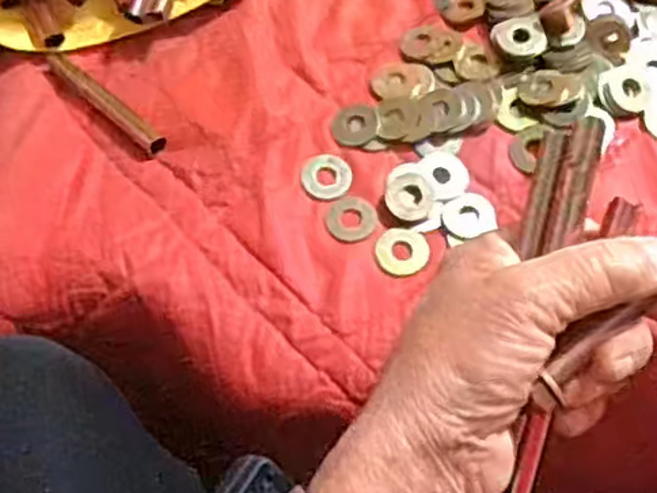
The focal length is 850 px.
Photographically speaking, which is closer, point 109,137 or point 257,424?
point 257,424

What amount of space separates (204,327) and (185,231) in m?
0.052

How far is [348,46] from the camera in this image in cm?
45.6

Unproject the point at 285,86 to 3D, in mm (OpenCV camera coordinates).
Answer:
(-22, -84, 443)

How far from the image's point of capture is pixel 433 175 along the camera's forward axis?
0.412 metres

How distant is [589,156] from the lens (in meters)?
0.290

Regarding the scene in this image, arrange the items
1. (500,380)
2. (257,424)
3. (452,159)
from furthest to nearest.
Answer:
(452,159), (257,424), (500,380)

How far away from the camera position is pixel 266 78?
0.445m

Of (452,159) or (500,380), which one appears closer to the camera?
(500,380)

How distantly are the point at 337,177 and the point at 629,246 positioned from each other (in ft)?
0.562

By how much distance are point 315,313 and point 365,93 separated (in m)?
0.126

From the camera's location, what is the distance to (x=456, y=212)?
0.407m

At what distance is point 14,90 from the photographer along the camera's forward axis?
463mm

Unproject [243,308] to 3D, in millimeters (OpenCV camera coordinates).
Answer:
(-38, 28, 387)

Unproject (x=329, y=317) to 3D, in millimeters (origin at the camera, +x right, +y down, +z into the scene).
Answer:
(0, 32, 386)

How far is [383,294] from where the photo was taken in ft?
1.281

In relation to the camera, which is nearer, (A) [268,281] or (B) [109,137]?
(A) [268,281]

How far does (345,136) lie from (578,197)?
0.163 m

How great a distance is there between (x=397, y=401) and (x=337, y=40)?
9.69 inches

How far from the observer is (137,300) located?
1.279ft

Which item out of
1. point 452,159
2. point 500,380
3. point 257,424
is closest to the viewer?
point 500,380

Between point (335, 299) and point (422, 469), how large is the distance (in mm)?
131

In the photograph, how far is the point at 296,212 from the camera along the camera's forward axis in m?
0.411
